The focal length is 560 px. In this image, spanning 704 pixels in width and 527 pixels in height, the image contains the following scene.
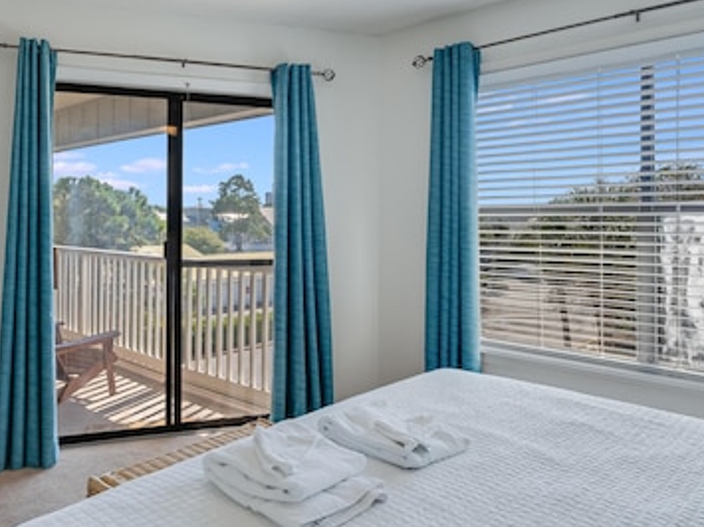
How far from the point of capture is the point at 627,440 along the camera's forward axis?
1.83 meters

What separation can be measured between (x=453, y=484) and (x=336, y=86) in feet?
8.84

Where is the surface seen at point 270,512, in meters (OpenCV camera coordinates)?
(-0.18, 0.52, 1.20)

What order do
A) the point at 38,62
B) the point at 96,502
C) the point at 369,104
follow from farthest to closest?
the point at 369,104
the point at 38,62
the point at 96,502

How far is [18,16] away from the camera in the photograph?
2.62 m

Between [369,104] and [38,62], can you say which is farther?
[369,104]

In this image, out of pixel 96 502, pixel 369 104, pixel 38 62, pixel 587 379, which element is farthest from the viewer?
pixel 369 104

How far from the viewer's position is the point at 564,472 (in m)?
1.58

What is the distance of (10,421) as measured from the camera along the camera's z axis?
2659mm

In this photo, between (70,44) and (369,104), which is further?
(369,104)

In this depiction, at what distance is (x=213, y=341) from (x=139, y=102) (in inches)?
60.9

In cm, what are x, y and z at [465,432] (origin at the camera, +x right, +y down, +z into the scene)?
(32, 50, 181)

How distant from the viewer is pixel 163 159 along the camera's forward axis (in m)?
3.17

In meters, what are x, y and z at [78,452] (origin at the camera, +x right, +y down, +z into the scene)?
(-1.49, 1.03, 2.92)

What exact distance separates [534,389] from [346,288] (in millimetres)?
1590

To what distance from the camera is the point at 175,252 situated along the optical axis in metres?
3.22

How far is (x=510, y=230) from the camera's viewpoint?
10.8 feet

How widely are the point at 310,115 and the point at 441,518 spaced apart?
8.30 ft

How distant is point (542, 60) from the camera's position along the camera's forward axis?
306 cm

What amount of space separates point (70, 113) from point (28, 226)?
2.39ft

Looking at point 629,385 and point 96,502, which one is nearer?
point 96,502

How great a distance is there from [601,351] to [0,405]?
2.98 m

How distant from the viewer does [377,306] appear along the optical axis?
12.5 ft
